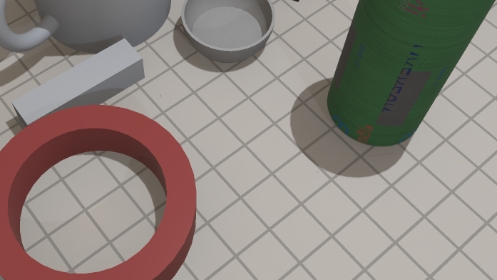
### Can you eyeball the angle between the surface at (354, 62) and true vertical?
0 degrees

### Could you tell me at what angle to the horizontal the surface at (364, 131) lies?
90 degrees

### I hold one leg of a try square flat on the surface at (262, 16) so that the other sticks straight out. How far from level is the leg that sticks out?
22 degrees

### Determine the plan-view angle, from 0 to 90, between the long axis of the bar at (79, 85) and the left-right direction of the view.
40 degrees

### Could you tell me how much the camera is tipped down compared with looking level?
60 degrees

